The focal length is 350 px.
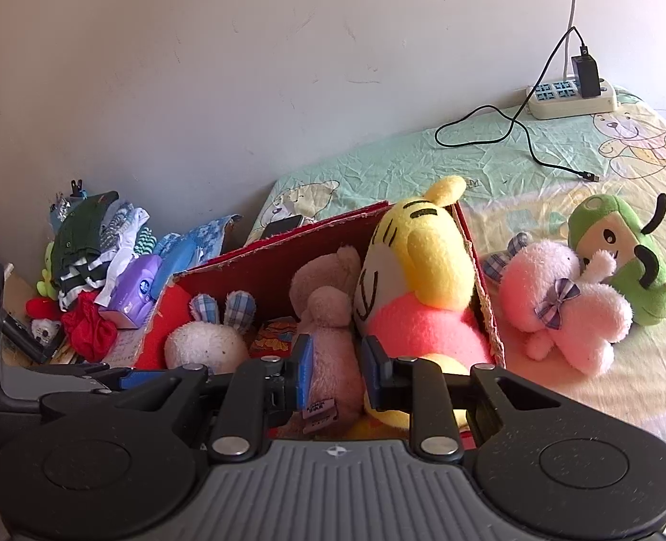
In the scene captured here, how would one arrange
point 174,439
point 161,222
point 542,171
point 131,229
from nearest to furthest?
point 174,439 < point 542,171 < point 131,229 < point 161,222

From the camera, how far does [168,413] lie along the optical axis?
66 millimetres

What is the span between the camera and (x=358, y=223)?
289 mm

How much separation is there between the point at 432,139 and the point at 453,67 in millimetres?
145

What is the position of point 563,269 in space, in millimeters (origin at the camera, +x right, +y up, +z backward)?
(180, -1, -236)

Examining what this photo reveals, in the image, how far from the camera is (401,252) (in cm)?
20.4

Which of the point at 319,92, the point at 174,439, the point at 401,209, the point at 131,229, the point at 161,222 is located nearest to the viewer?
the point at 174,439

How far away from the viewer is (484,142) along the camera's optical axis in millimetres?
515

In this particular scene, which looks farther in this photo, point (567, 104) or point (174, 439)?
point (567, 104)

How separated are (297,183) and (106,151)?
540mm

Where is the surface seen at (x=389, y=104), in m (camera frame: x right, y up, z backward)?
(0.106, 0.311, -0.612)

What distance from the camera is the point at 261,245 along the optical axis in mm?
322

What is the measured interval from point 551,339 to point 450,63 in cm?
51.4

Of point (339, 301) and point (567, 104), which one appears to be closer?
point (339, 301)

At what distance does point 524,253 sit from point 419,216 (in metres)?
0.117

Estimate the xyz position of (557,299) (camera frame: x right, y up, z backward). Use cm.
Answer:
(17.3, -2.4, -23.4)

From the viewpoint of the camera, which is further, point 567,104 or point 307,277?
point 567,104

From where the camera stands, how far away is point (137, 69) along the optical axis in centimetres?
59.1

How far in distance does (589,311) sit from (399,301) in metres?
0.155

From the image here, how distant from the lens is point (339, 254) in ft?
0.932

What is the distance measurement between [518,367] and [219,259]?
294mm

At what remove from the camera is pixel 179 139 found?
0.716m

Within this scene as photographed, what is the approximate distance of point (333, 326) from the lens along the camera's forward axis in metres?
0.224
